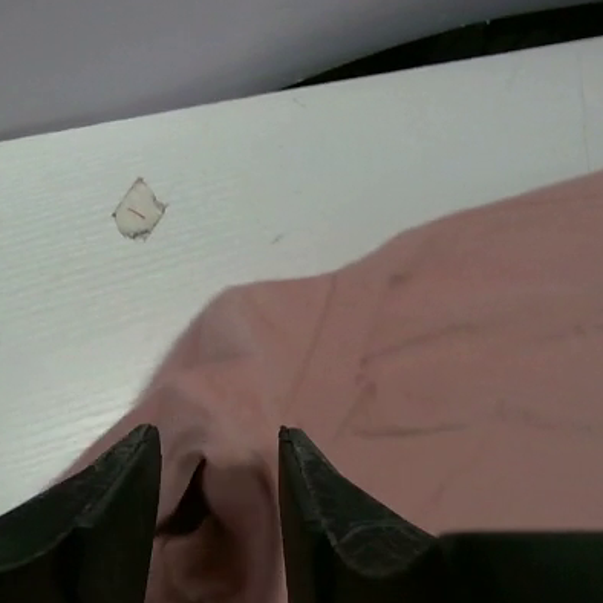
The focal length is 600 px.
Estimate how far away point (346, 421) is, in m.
0.280
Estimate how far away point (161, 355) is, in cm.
27.3
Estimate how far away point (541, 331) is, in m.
0.316
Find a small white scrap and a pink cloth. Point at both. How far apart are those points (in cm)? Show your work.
Small white scrap: at (136, 215), depth ≈ 28.8 cm
Pink cloth: at (524, 366), depth ≈ 30.9 cm
Offset in the image plane ≈ 20.9 cm
Depth offset = 30.9 - 28.8 = 2.1 cm
Straight-line distance = √(offset in the image plane² + depth offset²) = √(20.9² + 2.1²) = 21.0 cm
